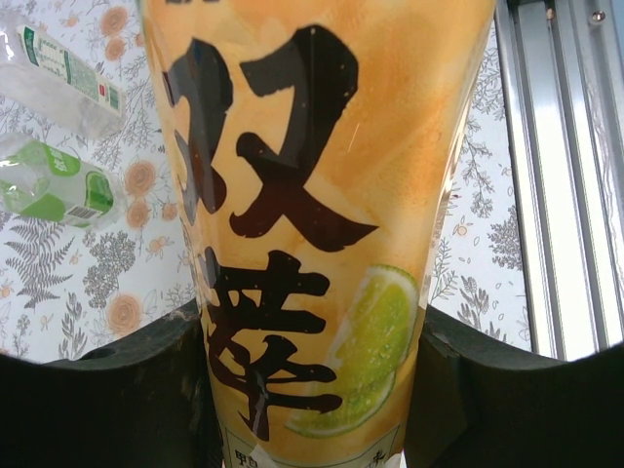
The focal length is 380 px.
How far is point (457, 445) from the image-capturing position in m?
0.074

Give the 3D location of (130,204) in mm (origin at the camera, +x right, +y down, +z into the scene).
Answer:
(-195, -33, 416)

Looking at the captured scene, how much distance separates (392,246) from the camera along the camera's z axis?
6.6 cm

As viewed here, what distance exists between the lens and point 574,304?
29.6cm

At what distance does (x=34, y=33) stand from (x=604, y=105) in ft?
1.636

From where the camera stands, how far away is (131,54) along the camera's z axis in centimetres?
45.3

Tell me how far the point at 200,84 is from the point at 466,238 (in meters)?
0.309

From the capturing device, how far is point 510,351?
7.6 cm

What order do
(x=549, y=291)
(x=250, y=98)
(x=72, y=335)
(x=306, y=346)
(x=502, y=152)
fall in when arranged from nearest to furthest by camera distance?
(x=250, y=98) < (x=306, y=346) < (x=549, y=291) < (x=502, y=152) < (x=72, y=335)

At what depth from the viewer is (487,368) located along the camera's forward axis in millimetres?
63

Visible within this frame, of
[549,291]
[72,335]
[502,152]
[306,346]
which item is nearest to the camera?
[306,346]

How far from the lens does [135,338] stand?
0.274ft

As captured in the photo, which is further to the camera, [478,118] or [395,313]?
[478,118]

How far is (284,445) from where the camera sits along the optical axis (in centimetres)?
8.8

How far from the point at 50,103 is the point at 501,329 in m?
0.460

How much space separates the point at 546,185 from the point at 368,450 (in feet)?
0.995

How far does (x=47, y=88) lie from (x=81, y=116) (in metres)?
0.050

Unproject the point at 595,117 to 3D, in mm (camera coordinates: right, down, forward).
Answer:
(239, -98, 315)

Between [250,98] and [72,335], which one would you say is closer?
[250,98]

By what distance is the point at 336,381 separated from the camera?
7.9 centimetres

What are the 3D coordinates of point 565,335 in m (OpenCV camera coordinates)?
(0.200, 0.079, 0.294)

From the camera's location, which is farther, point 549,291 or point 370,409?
point 549,291

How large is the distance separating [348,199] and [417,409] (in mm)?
63
